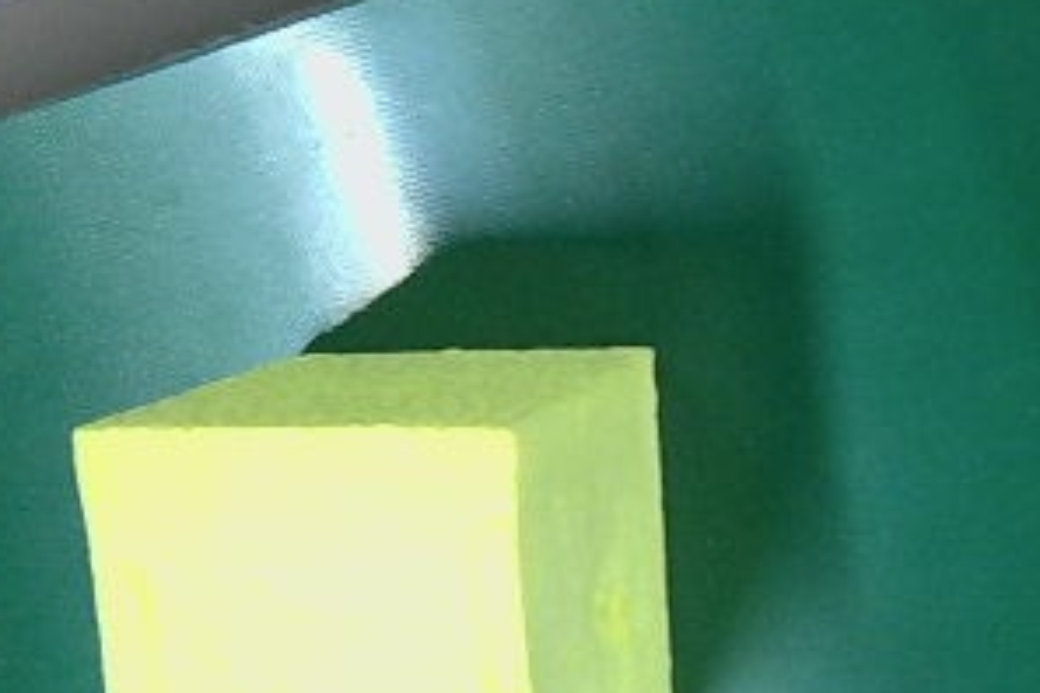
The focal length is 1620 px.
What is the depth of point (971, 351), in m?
0.23
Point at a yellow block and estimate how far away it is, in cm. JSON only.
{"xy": [379, 568], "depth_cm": 18.6}
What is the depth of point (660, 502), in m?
0.24
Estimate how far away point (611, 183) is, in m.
0.24
